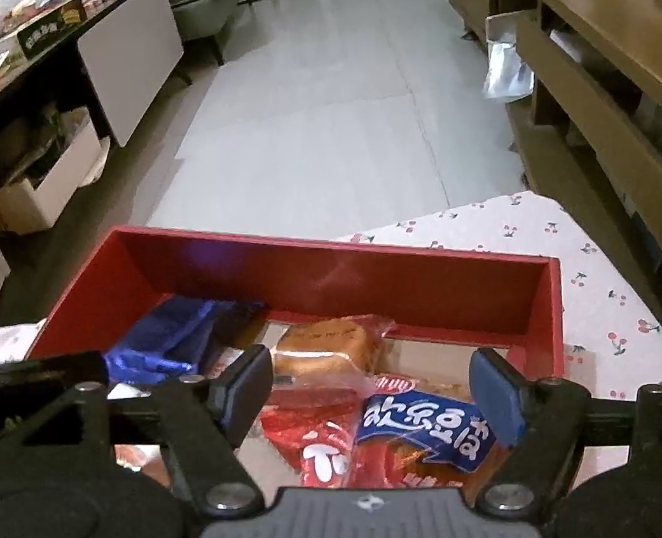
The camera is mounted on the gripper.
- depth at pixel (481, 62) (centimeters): 118.1
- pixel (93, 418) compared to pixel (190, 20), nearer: pixel (93, 418)
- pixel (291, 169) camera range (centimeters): 95.4
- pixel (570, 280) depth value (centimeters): 29.3
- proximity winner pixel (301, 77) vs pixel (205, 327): pixel (205, 327)
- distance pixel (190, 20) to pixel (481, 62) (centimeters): 89.9
